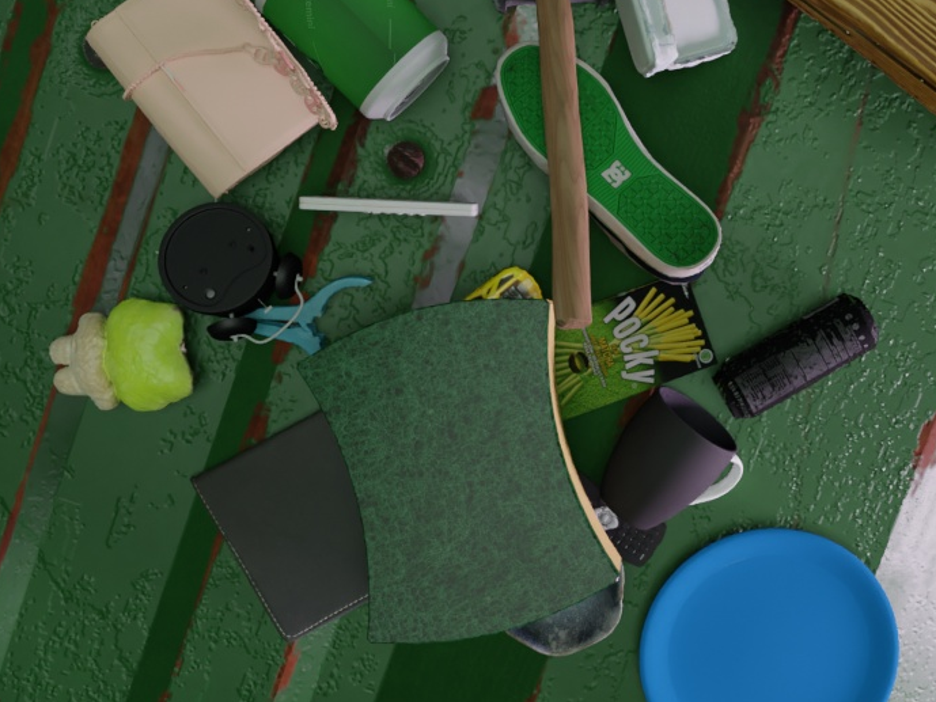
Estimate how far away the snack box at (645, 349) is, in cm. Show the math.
Opposite edges: (555, 381), (705, 324)
Physical span across the view ≈ 13.3 cm
Span in the image = √((705 − 555)² + (381 − 324)²) = 160 px
Focal length ≈ 1250 px
Depth = focal length × physical span / span in the image = 1250 × 13.3 / 160 = 103.9 cm
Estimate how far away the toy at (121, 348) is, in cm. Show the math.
Opposite edges: (48, 354), (186, 354)
Physical span across the view ≈ 11.0 cm
Span in the image = 186 − 48 = 138 px
Depth = focal length × physical span / span in the image = 1250 × 11.0 / 138 = 99.6 cm
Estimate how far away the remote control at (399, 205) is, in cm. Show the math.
Opposite edges: (297, 202), (479, 211)
Physical span across the view ≈ 14.5 cm
Span in the image = √((479 − 297)² + (211 − 202)²) = 182 px
Depth = focal length × physical span / span in the image = 1250 × 14.5 / 182 = 99.6 cm
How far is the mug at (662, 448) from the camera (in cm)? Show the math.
Opposite edges: (717, 419), (617, 519)
Physical span across the view ≈ 11.6 cm
Span in the image = √((717 − 617)² + (519 − 419)²) = 141 px
Depth = focal length × physical span / span in the image = 1250 × 11.6 / 141 = 102.8 cm
